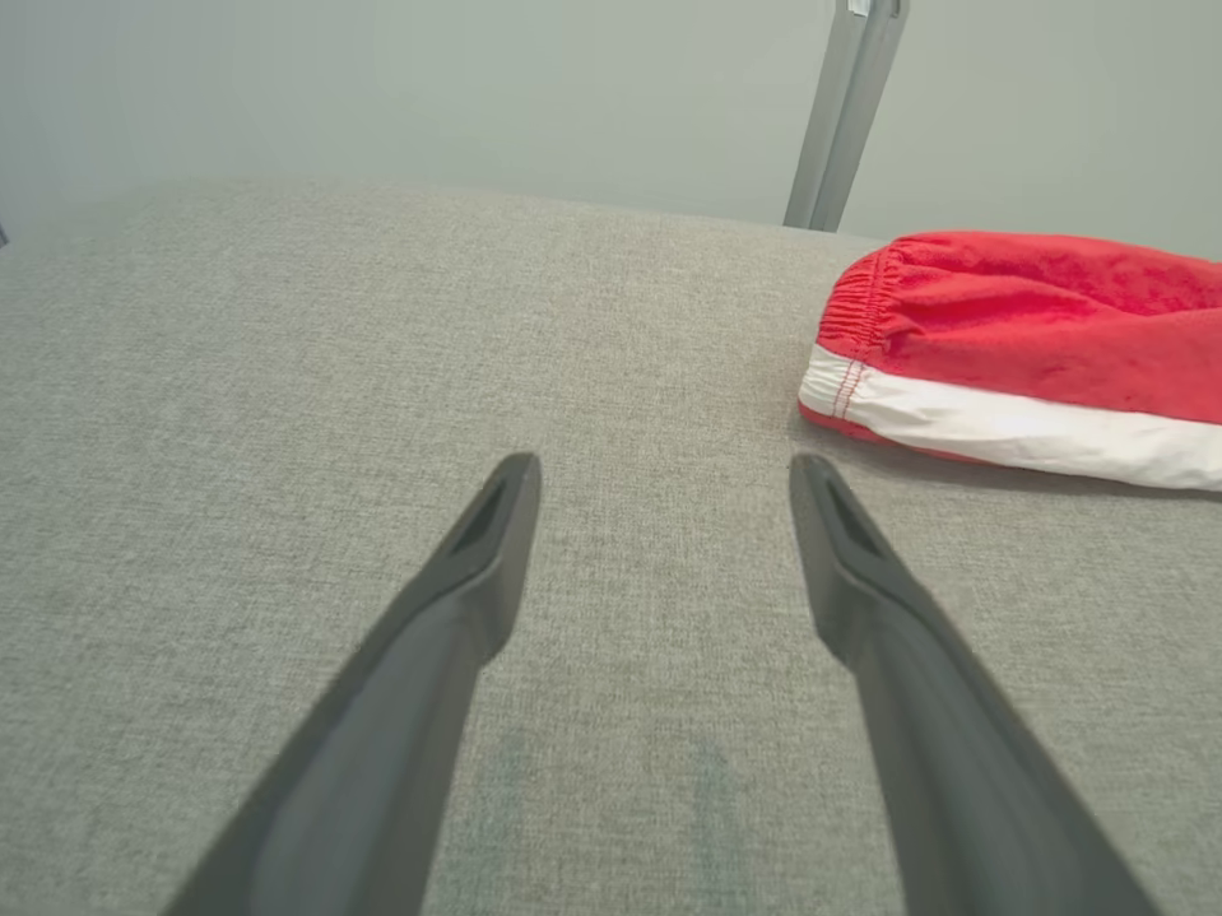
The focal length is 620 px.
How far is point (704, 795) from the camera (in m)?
0.143
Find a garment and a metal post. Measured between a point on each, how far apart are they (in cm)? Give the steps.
Garment: at (1068, 354), depth ≈ 21.4 cm
Metal post: at (841, 91), depth ≈ 64.4 cm
Difference across the image ≈ 33.5 cm
Depth difference = 64.4 - 21.4 = 43.0 cm
Straight-line distance = √(difference across the image² + depth difference²) = √(33.5² + 43.0²) = 54.5 cm
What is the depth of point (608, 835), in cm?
13.6
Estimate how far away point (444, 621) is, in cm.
7.2
